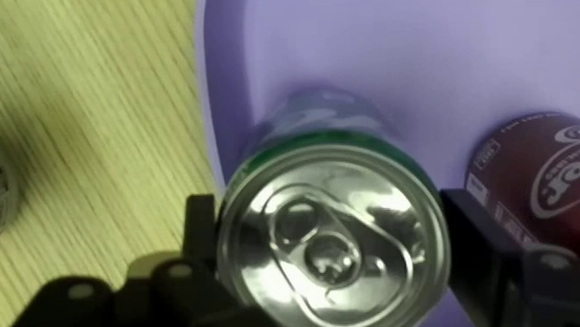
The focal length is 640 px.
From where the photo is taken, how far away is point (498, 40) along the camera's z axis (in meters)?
0.256

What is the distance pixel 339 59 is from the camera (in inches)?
10.16

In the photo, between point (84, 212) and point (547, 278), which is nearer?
point (547, 278)

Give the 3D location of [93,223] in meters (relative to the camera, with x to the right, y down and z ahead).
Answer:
(-0.089, 0.027, 0.278)

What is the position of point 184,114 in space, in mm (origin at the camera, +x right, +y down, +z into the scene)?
(-45, -21, 266)

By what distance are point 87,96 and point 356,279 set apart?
161 millimetres

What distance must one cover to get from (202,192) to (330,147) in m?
0.134

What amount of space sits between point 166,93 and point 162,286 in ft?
0.523

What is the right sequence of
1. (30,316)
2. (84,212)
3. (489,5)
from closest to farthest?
(30,316) → (489,5) → (84,212)

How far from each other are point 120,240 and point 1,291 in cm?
6.6

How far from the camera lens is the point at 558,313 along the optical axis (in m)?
0.105

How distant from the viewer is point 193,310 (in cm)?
10.6

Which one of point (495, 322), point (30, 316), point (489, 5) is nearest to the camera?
point (30, 316)

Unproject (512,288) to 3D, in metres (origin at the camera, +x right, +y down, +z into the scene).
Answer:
(0.043, 0.024, 0.131)

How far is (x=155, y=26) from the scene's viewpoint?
0.259m

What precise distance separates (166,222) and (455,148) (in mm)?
125

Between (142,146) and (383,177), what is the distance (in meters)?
0.147

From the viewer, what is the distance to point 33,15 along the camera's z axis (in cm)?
25.8

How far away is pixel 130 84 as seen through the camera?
10.39 inches

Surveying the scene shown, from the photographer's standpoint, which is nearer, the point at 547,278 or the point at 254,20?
the point at 547,278

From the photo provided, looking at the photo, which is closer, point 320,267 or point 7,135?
point 320,267

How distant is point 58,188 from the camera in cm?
27.4

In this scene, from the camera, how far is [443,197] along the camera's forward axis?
16.3cm
